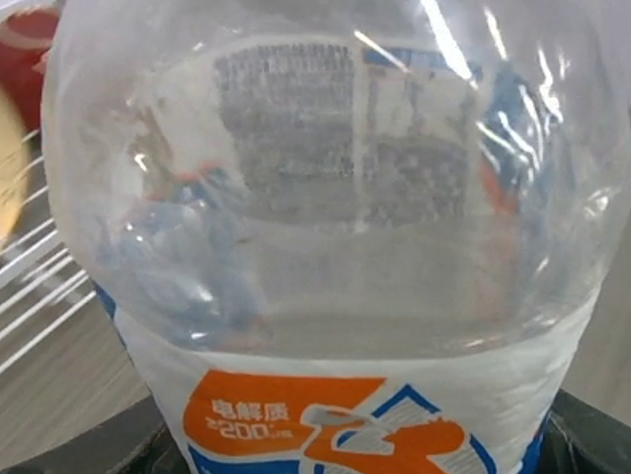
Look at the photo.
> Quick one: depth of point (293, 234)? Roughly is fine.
7 cm
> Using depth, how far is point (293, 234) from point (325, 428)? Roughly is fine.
2 cm
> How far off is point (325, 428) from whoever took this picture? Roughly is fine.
7 cm
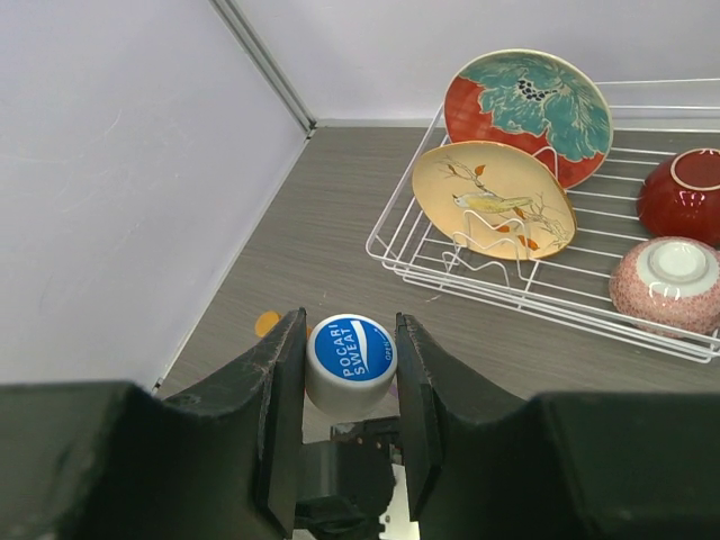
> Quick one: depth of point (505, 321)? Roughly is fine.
56 cm
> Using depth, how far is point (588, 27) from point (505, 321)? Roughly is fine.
40 cm
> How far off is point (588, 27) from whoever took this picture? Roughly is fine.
57 cm
